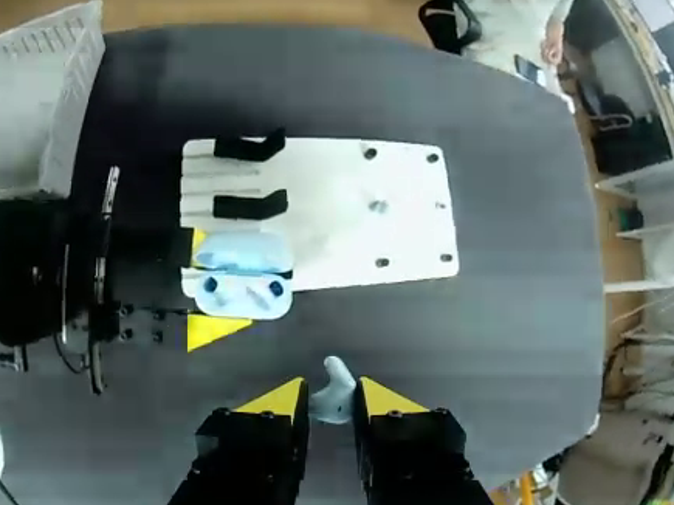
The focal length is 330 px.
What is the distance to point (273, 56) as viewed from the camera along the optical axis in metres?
0.345

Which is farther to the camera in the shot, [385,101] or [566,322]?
[566,322]

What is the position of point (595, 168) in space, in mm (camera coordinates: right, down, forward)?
(1877, -641, 1786)

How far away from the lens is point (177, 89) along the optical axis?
311 mm

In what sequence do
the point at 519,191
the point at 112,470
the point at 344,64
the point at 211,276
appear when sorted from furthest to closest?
the point at 519,191, the point at 344,64, the point at 112,470, the point at 211,276

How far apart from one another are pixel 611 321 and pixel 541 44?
1963 mm

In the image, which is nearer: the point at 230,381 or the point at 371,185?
the point at 230,381

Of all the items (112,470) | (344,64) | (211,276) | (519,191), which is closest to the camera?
(211,276)

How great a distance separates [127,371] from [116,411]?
5.0cm

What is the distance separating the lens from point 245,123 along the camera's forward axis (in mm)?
327

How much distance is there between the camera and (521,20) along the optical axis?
72.7cm

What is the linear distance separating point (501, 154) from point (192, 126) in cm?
40.3

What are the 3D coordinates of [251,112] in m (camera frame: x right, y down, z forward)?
(-0.094, -0.155, 0.330)

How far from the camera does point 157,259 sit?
0.161 metres

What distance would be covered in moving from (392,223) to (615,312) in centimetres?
244.9

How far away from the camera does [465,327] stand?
366 mm

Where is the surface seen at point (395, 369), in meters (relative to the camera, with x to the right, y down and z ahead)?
(0.064, 0.127, 0.337)

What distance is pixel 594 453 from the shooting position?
98.5cm

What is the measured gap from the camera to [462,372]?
35.9 cm

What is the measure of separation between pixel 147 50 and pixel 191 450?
0.470m

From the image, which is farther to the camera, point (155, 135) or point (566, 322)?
point (566, 322)

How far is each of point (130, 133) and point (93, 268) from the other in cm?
22.3

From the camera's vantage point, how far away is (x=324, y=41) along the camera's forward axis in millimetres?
366
